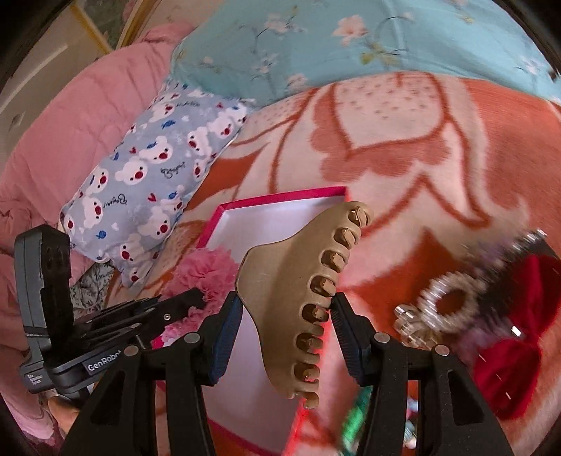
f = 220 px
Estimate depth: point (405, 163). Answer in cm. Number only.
23.9
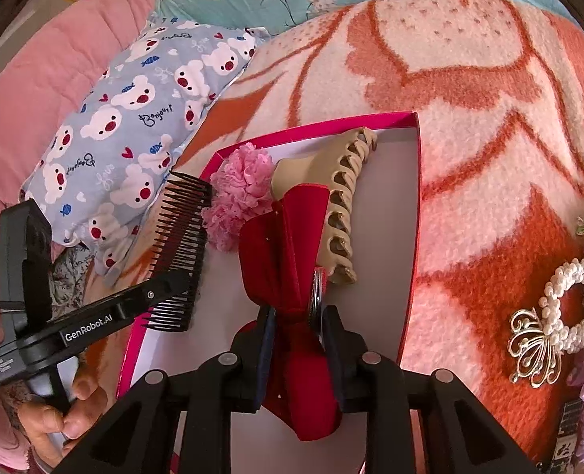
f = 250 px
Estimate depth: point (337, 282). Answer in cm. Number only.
13.4
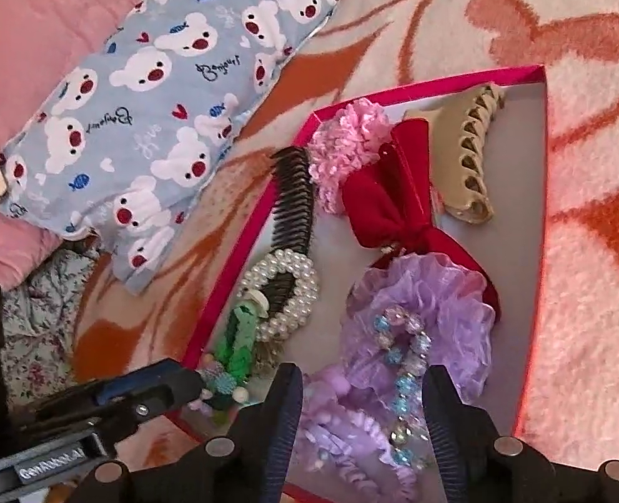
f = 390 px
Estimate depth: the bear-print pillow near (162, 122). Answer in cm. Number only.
40.5
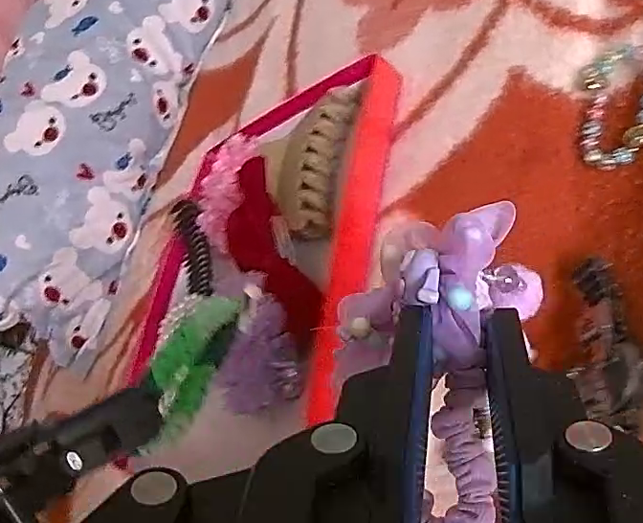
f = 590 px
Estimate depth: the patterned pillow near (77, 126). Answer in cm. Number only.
59.8
